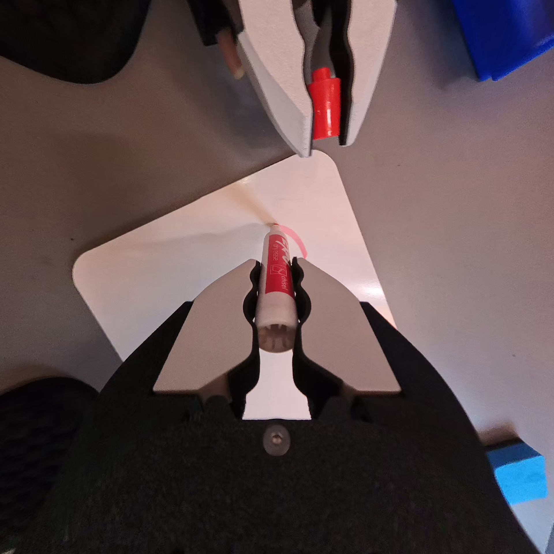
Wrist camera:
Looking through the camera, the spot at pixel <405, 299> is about 21 centimetres away.
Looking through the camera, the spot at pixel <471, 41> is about 17 centimetres away.
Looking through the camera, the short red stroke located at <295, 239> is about 19 centimetres away.
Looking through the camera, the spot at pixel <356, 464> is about 5 centimetres away.
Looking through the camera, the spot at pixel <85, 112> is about 17 centimetres away.
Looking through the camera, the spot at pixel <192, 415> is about 6 centimetres away.
